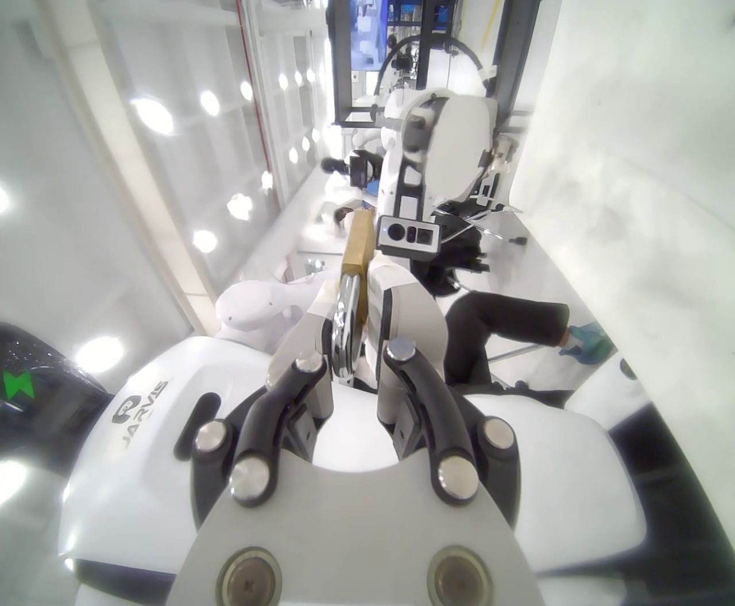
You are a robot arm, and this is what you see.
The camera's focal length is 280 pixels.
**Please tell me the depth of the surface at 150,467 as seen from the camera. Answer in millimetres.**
about 238 millimetres

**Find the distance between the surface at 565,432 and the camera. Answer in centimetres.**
about 31 centimetres

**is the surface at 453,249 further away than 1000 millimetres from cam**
yes

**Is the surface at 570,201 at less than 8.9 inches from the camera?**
no

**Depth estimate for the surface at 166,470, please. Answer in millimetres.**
about 242 millimetres

